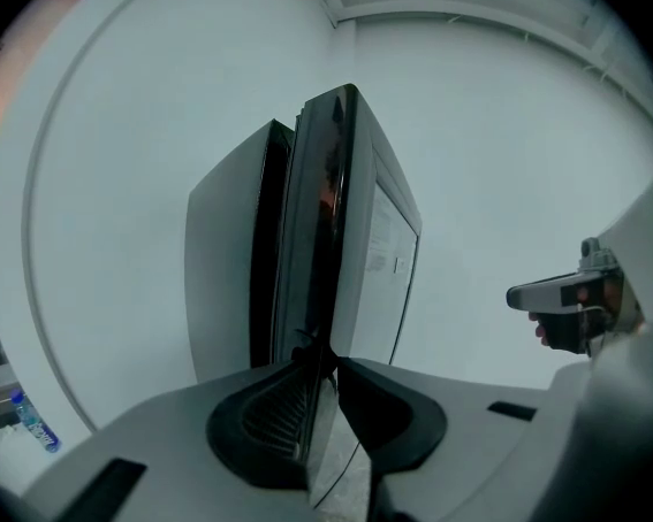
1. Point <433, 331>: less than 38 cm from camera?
No
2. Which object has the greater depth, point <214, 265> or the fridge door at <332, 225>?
Point <214, 265>
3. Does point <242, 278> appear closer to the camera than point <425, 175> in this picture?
Yes
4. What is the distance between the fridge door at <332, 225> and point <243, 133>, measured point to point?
Roughly 56.0 cm
